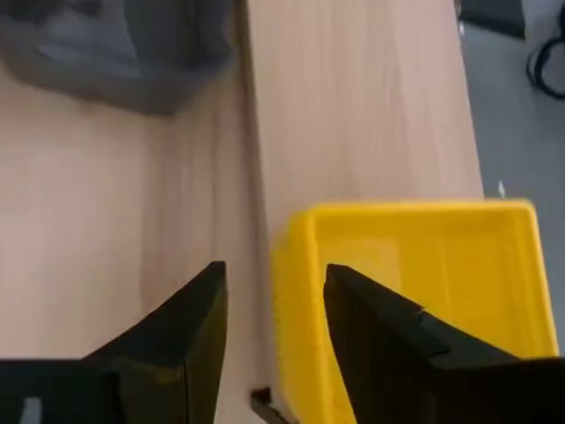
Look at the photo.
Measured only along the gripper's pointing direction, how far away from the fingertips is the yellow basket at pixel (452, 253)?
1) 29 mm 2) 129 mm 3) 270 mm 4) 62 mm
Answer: 2
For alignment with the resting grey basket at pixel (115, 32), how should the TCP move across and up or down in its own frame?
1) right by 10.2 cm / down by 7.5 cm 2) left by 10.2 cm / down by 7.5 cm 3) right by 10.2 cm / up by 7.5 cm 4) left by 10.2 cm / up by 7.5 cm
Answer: 4
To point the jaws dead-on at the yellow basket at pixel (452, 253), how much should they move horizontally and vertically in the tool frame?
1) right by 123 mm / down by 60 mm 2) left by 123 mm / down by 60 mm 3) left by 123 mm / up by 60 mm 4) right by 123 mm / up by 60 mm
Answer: 1
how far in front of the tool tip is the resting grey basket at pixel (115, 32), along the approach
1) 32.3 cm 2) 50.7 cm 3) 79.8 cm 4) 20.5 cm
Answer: 4
